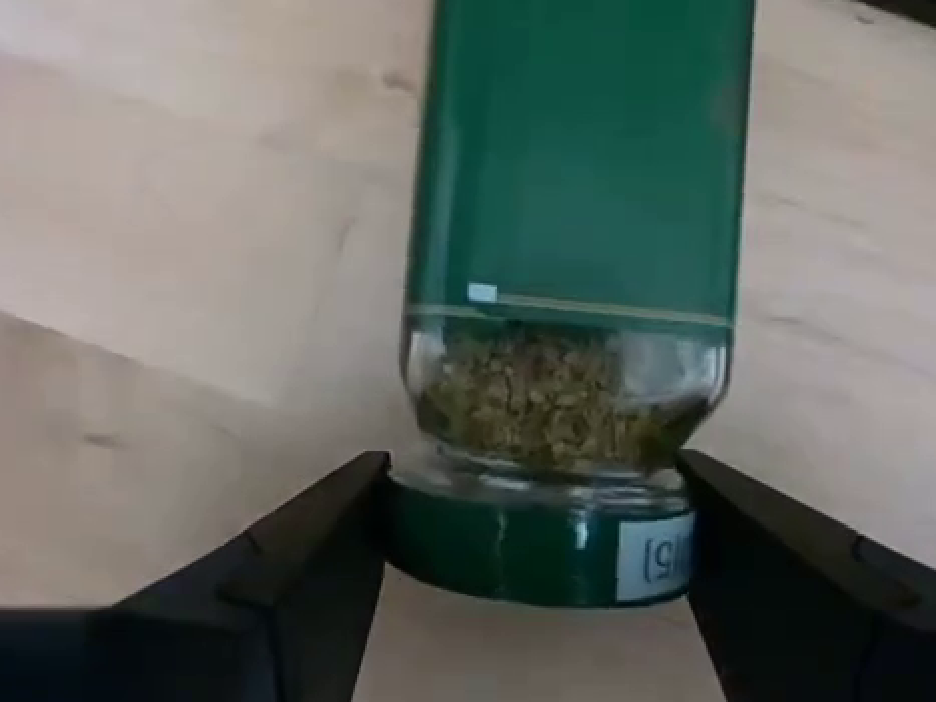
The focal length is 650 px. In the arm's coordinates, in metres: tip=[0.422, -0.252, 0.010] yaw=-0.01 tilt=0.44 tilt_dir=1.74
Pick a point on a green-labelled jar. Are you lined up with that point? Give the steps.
Green-labelled jar: at (576, 301)
Going straight down, the gripper lands at: (531, 475)
Gap right in the picture ≈ 0.005 m
Gap up in the picture ≈ 0.025 m
Picture right, in the arm's axes = (cos(yaw), sin(yaw)) = (cos(-0.01), sin(-0.01)) = (1.000, -0.010)
Picture up, in the arm's axes = (-sin(yaw), cos(yaw)) = (0.010, 1.000)
Move = gap right · picture right + gap up · picture up = 0.005 · (1.000, -0.010) + 0.025 · (0.010, 1.000) = (0.005, 0.025) m
New position = tip + move = (0.422, -0.252) + (0.005, 0.025) = (0.427, -0.227) m
Distance to move = √(0.005² + 0.025²) = 0.025 m
Lined up (within 0.02 m)? 0.025 ≥ 0.02, so no
